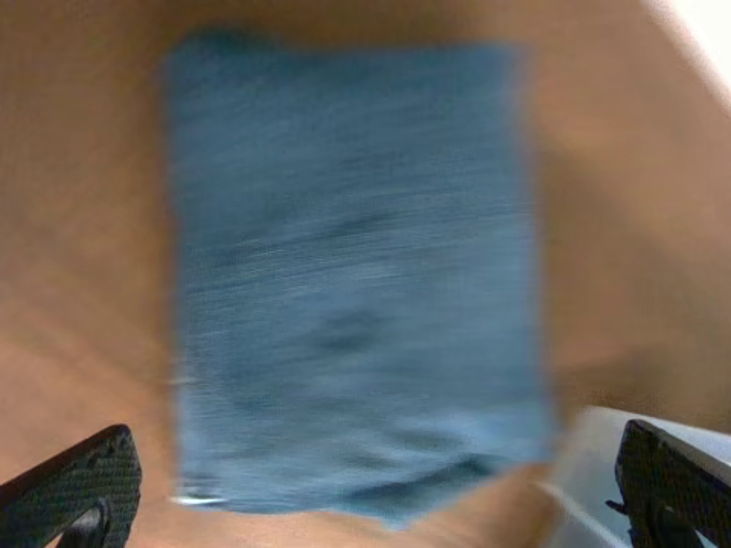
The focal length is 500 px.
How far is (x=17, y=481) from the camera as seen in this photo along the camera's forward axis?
72 millimetres

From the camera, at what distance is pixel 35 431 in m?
0.245

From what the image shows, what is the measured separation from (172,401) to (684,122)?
1.415ft

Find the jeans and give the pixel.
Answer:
[351,274]

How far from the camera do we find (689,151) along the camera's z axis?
1.295ft

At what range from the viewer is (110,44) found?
0.853 ft

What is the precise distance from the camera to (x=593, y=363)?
1.176ft

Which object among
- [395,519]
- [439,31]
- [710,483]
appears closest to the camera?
[710,483]

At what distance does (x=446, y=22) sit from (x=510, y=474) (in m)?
0.307

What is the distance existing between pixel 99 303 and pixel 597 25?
0.389 m

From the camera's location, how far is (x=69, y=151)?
0.253 meters

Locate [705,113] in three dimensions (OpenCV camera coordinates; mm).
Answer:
(286, -135, 401)

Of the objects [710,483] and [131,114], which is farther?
[131,114]

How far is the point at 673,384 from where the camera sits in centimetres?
38.5

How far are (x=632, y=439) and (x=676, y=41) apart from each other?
0.415 m

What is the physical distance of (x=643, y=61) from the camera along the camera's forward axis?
380mm

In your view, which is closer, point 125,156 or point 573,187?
point 125,156

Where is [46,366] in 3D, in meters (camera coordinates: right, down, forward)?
(-0.157, 0.045, 0.247)
